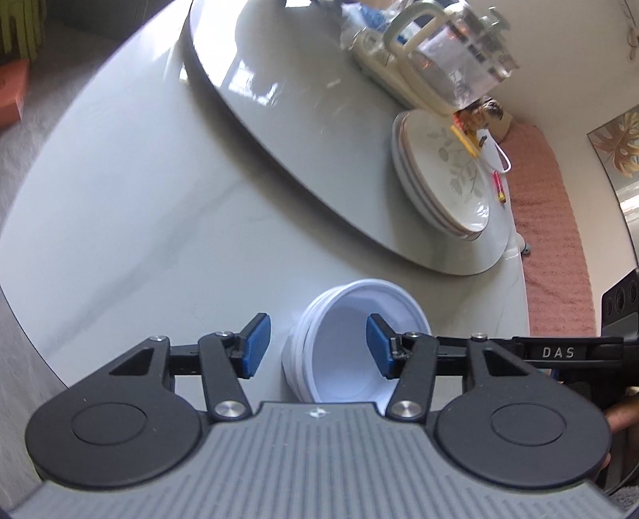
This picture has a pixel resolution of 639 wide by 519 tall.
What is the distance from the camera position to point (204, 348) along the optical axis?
3.61 inches

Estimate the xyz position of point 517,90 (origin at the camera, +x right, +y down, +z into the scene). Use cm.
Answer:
(131.4, -104.9, 142.0)

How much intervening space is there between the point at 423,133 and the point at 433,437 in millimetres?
416

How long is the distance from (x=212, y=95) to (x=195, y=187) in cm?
11.1

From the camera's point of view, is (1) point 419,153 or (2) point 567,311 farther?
(2) point 567,311

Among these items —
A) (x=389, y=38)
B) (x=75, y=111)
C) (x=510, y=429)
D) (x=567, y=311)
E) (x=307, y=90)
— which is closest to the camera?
(x=510, y=429)

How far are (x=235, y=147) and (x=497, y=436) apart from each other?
0.904 feet

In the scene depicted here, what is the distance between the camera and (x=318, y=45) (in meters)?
0.369

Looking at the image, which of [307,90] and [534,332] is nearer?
[307,90]

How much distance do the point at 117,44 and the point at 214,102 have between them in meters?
1.384

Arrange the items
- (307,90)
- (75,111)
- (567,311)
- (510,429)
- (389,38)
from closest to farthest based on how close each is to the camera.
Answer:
(510,429)
(75,111)
(307,90)
(389,38)
(567,311)

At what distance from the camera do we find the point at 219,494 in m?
0.037

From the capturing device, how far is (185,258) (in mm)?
209

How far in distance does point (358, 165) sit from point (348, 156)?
1.4 centimetres

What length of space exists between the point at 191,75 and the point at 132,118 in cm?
8.7

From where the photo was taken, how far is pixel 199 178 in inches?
9.17

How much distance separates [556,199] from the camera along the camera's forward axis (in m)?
1.338

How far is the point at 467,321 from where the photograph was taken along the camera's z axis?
0.374 meters

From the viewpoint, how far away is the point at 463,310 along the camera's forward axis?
0.373 metres

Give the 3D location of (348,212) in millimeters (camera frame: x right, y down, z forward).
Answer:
(34, -39, 291)

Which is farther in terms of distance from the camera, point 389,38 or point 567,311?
point 567,311

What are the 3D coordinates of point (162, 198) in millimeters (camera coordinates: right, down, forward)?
(-116, -42, 211)

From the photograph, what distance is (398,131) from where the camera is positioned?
0.336 meters
